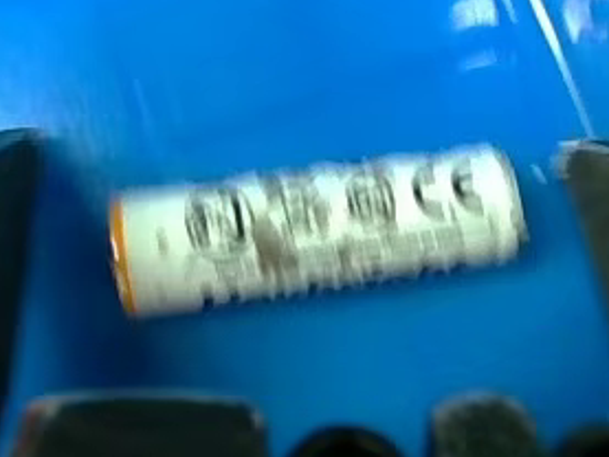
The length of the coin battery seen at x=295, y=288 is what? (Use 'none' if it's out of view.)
none
